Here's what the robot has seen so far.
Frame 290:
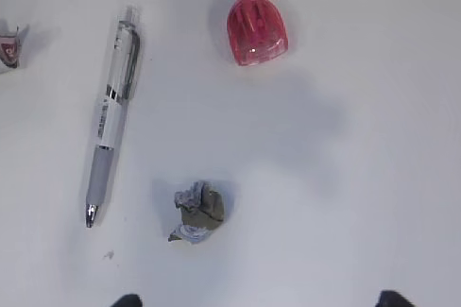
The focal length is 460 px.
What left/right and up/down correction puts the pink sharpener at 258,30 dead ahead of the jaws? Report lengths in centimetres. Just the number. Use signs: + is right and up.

[+0.6, +5.3]

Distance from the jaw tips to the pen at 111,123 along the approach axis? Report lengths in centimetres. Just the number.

21.0

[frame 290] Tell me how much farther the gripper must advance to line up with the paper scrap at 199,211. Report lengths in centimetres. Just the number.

17.0

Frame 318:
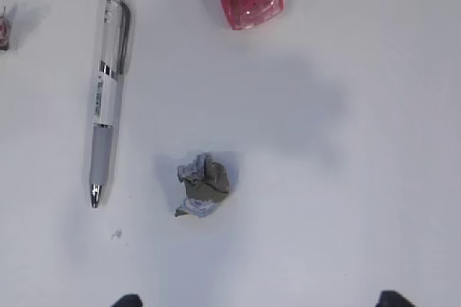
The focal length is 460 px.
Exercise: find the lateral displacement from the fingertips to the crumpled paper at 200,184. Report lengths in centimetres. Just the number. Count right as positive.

-3.1

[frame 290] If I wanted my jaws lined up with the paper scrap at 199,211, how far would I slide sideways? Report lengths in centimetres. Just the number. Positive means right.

-3.3

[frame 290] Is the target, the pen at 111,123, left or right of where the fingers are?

left

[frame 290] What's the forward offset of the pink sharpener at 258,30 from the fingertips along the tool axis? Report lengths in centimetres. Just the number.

22.3

